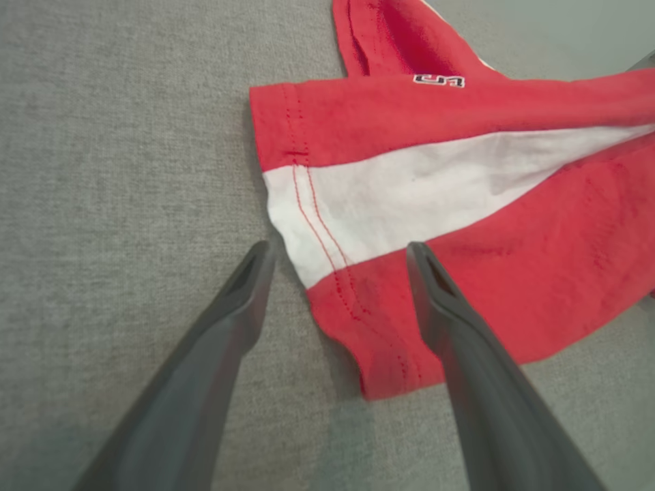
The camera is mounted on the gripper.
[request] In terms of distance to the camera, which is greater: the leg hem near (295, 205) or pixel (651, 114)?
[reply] Pixel (651, 114).
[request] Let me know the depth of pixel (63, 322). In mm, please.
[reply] Roughly 85 millimetres.
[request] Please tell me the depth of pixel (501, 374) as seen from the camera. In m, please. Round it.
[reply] Roughly 0.06 metres.
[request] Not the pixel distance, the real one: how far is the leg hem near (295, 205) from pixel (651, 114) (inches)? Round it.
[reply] Roughly 7 inches.
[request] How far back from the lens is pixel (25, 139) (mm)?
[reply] Roughly 95 millimetres.
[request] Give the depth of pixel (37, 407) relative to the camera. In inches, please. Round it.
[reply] Roughly 3 inches.
